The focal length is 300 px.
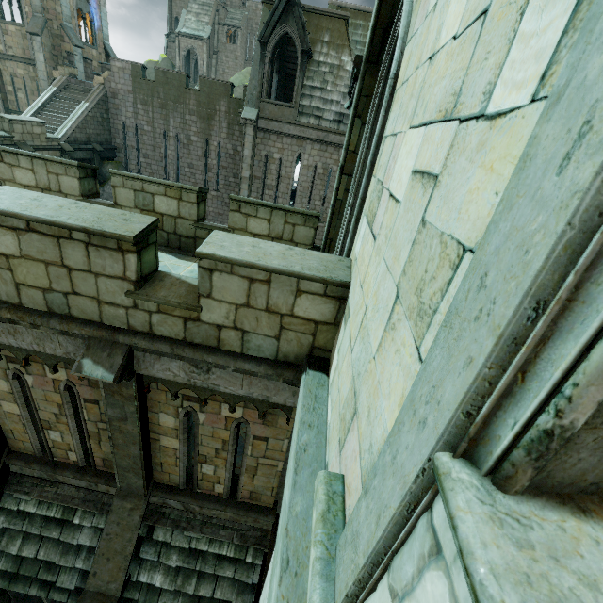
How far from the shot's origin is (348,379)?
2.65 meters

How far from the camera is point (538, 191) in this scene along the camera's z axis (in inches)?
26.2

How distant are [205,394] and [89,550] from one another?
5173 millimetres

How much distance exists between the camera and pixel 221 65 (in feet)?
157

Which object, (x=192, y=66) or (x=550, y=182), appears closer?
(x=550, y=182)

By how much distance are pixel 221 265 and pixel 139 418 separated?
3.44m

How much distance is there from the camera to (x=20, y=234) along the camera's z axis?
154 inches

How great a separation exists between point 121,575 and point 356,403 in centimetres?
730

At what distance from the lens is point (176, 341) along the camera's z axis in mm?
4367

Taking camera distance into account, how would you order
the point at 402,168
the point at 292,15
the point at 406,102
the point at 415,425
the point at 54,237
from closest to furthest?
the point at 415,425
the point at 402,168
the point at 406,102
the point at 54,237
the point at 292,15

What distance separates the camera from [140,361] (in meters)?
4.67

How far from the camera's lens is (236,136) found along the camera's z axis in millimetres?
22422

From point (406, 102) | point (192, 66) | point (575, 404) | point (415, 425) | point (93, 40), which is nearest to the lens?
point (575, 404)

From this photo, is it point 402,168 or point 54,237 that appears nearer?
point 402,168

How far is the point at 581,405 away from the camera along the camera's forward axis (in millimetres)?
614

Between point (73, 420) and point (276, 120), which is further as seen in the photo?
point (276, 120)

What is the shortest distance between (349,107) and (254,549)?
11.2 metres

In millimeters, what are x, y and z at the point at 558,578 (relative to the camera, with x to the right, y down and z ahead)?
(520, 562, 610)

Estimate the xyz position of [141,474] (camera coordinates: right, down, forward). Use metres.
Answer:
(-3.18, 3.45, 6.01)

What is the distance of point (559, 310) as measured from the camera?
63 centimetres

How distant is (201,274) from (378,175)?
97.2 inches

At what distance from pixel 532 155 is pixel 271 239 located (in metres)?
6.59

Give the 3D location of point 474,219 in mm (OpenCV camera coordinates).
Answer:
(602, -287, 1050)
